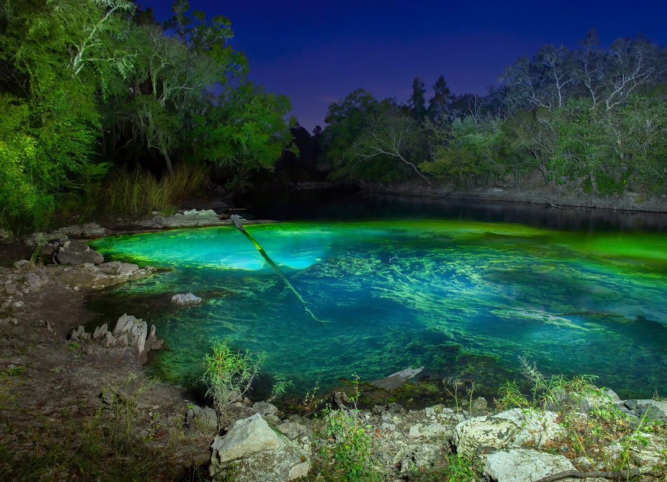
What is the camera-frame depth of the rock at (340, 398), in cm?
443.8
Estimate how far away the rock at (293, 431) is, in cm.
358.6
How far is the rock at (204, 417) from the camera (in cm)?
373.6
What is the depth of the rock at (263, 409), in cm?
419.1
